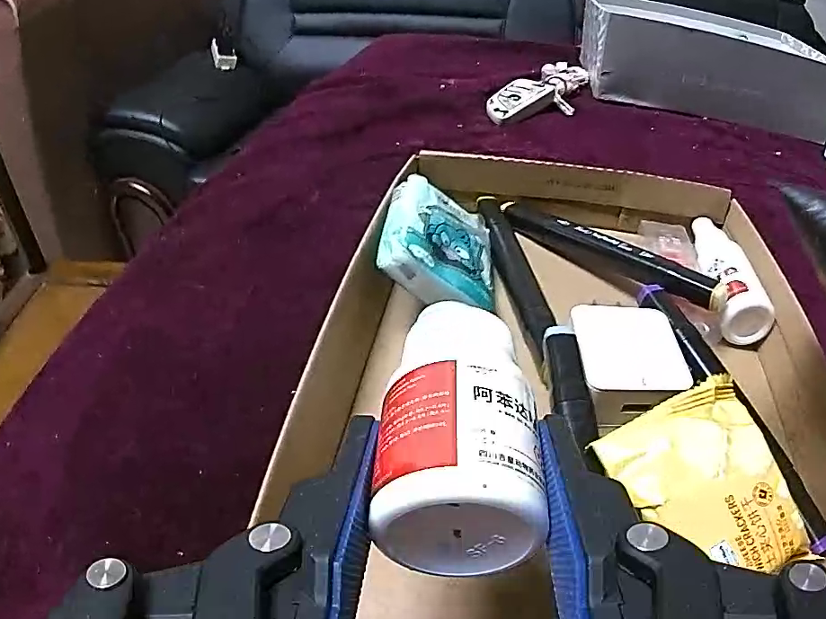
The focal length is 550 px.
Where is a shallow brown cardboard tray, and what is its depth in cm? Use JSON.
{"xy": [821, 402], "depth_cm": 19.3}
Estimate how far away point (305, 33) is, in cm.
142.5
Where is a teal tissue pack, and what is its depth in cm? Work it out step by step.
Location: (438, 249)
Endpoints: (387, 213), (493, 292)
Size in pixels = √((493 − 387)² + (292 − 213)²) = 132 px
Real size ≈ 6.2 cm
Distance from the camera = focal length × real size ÷ size in pixels = 550 × 6.2 ÷ 132 = 25.8 cm
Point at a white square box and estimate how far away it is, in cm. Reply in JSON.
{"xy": [631, 357], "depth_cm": 20.9}
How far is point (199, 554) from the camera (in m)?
0.156
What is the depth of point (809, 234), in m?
0.135
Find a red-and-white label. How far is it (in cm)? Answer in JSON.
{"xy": [460, 433], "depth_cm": 9.7}
